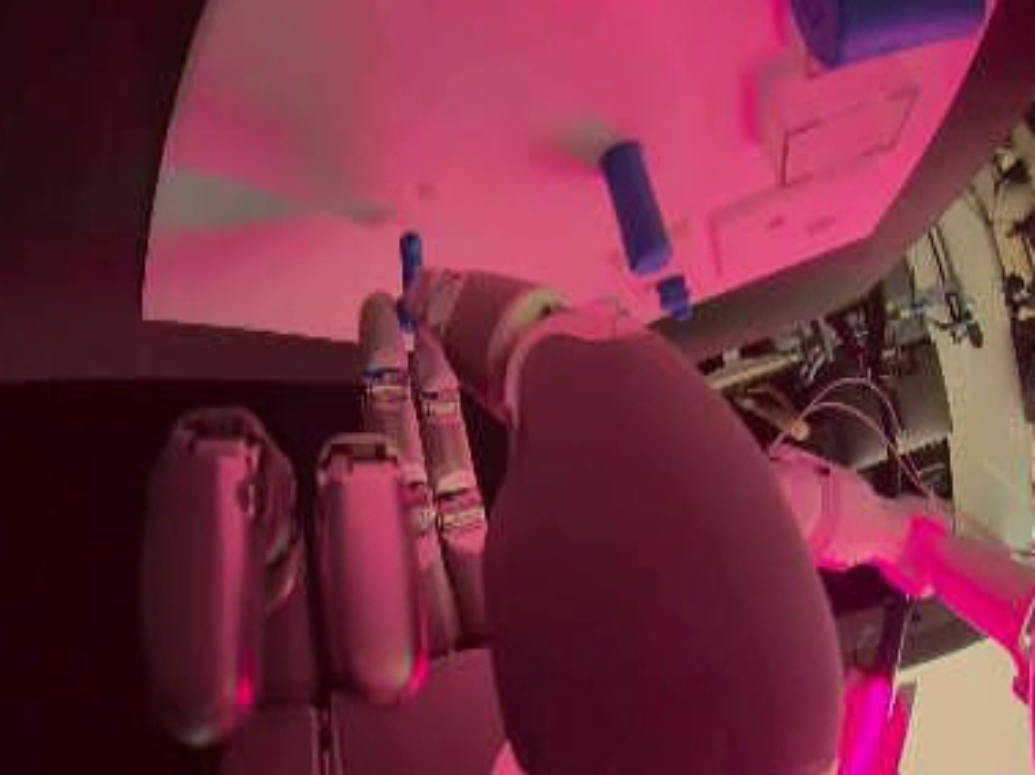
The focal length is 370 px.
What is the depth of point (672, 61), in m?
0.089
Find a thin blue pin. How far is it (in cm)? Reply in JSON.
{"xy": [639, 223], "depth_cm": 11.1}
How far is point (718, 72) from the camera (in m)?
0.093
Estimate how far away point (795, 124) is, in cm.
9.7
